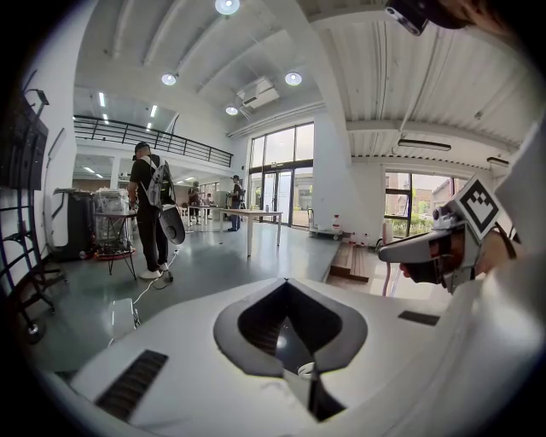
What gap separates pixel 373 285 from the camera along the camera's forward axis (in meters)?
1.556

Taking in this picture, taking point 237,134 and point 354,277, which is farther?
point 237,134

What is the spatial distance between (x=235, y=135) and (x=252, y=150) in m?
1.092

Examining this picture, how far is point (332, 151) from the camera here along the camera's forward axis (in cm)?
373.8

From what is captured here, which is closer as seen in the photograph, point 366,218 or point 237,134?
point 366,218

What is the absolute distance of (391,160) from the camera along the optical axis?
285.0 cm

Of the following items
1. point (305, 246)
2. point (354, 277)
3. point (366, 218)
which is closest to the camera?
point (354, 277)

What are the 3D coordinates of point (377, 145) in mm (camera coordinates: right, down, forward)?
(2450, -1740, 2467)

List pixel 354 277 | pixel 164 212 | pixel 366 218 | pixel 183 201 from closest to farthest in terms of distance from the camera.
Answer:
pixel 164 212 → pixel 354 277 → pixel 366 218 → pixel 183 201

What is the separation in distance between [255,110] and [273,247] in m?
5.507

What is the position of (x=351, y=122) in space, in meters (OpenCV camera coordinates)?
(1.296, -1.667, 1.807)

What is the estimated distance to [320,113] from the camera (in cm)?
378.4

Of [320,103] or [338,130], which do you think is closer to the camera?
[338,130]

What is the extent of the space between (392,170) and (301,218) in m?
3.474

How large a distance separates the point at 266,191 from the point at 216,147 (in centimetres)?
303.1

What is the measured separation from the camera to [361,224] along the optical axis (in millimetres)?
3449

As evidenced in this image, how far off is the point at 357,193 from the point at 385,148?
4.867 feet

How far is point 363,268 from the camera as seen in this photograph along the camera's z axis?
2.032 meters

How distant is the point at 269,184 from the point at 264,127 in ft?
8.017

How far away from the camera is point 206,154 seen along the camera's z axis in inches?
182.95

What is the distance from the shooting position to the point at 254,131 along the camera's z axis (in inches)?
196.46

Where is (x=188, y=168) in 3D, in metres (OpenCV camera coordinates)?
(-3.313, -1.755, 4.042)

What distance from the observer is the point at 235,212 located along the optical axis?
7.148ft
